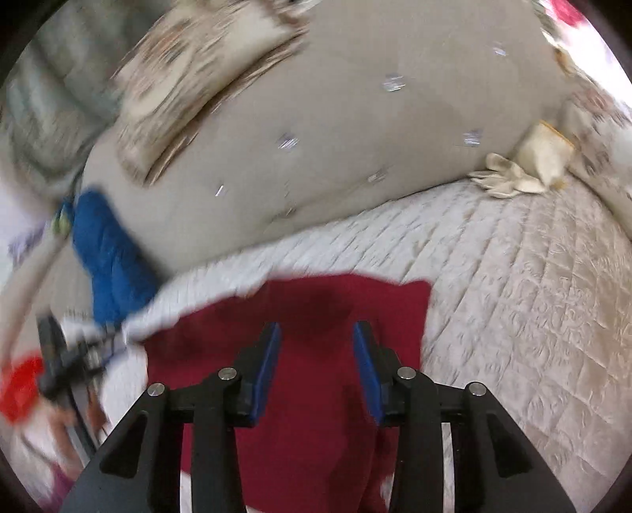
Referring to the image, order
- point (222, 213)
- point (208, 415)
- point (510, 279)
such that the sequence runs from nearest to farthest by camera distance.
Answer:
point (208, 415) → point (510, 279) → point (222, 213)

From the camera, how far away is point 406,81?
214 millimetres

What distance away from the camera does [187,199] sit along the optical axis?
44.2 cm

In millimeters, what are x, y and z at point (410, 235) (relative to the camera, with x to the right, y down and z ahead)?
(110, -35, 269)

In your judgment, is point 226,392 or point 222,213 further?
point 222,213

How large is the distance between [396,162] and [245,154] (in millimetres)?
225

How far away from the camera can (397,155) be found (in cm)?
28.8

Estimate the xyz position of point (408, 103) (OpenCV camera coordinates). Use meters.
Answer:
(0.111, -0.196, 0.232)

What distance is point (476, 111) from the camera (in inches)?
8.41

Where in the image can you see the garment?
(316, 395)

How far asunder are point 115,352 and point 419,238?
889 millimetres

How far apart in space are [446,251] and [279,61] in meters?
0.323

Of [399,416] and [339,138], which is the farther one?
[339,138]

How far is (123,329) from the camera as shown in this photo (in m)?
0.631

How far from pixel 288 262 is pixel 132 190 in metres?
0.489

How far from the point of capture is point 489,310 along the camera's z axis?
6.42 inches

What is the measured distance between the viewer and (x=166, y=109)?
28.7 centimetres

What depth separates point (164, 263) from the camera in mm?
651
